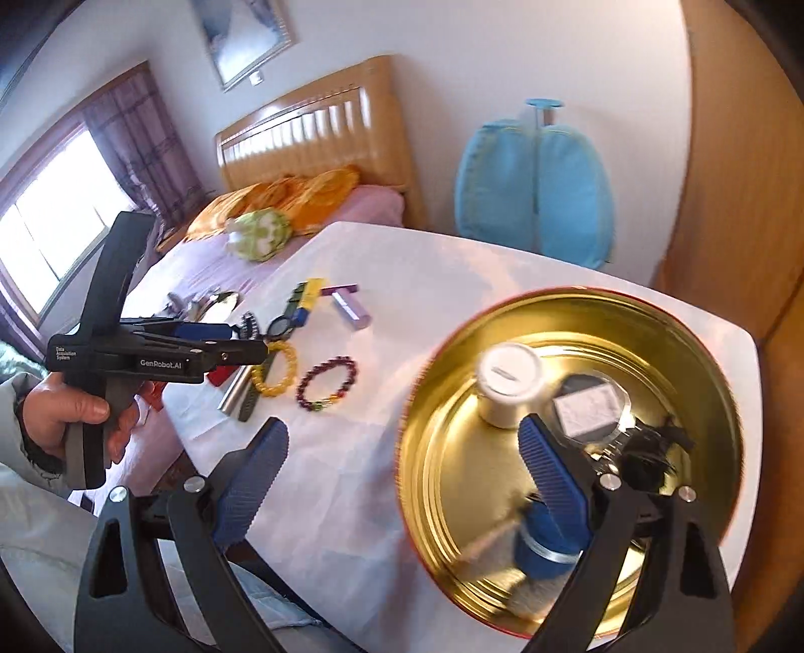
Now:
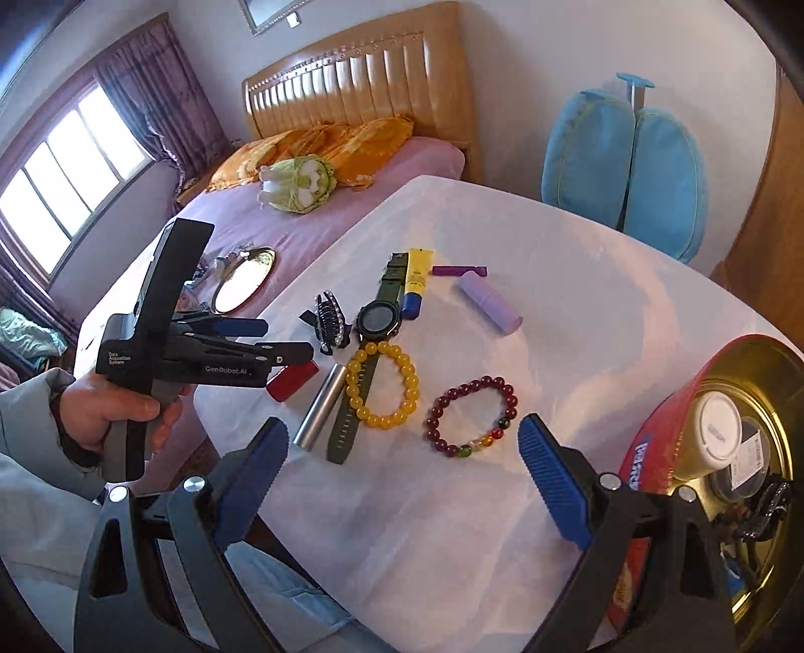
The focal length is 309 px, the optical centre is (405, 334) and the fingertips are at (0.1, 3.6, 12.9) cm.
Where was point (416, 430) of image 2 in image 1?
[292, 396]
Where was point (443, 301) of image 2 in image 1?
[325, 312]
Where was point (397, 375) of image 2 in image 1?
[286, 362]
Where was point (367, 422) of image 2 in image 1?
[263, 393]
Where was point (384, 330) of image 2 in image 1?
[281, 334]
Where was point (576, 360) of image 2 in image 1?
[409, 340]
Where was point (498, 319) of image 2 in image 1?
[354, 319]
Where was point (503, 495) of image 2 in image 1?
[342, 436]
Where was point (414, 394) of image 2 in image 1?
[293, 372]
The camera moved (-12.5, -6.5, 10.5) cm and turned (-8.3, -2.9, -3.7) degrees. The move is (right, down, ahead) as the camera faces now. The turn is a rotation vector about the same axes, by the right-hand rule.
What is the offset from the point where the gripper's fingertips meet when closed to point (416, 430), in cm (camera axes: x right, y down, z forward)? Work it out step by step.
In image 1: (292, 396)
Lens distortion: too large to triangulate
Depth ≈ 24.4 cm
Right of the camera ≈ 0.9 cm
Down from the camera ≈ 7.9 cm
From the fingertips = (right, down, depth) - fingertips = (0.9, 7.9, 24.4) - (0.1, 3.6, 12.9) = (0.8, 4.3, 11.5) cm
Between the fingers? no
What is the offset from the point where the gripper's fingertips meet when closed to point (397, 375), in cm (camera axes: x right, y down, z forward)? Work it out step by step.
In image 1: (286, 362)
Lens distortion: too large to triangulate
Depth ≈ 27.6 cm
Right of the camera = (x - centre x) * depth / focal length = (397 - 405) * 27.6 / 309 = -0.7 cm
Down from the camera = (y - centre y) * depth / focal length = (375 - 334) * 27.6 / 309 = 3.7 cm
From the fingertips = (right, down, depth) - fingertips = (-0.7, 3.7, 27.6) - (0.1, 3.6, 12.9) = (-0.8, 0.1, 14.7) cm
Between the fingers? no
